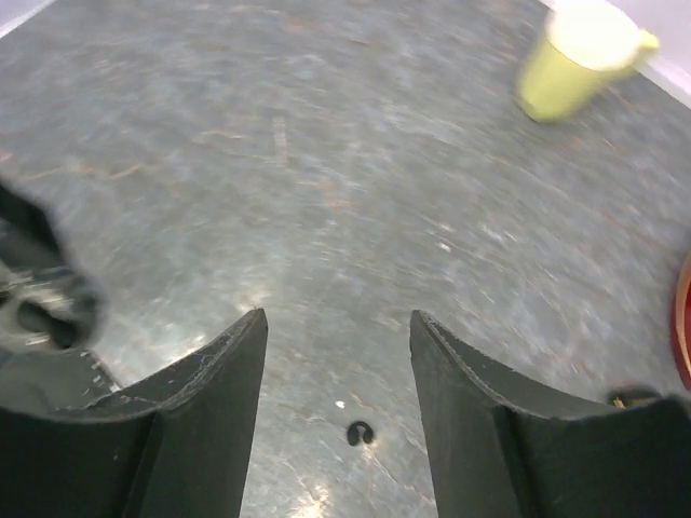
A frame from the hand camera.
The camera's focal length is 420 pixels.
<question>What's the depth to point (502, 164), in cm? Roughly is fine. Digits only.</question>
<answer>50</answer>
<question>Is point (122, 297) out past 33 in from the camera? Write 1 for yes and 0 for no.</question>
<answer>0</answer>
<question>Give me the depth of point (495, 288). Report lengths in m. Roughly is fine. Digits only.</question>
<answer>0.46</answer>
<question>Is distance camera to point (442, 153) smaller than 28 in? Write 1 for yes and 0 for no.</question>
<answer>1</answer>
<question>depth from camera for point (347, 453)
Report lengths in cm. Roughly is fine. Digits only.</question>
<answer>42</answer>
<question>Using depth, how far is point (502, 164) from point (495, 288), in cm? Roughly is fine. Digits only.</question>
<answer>15</answer>
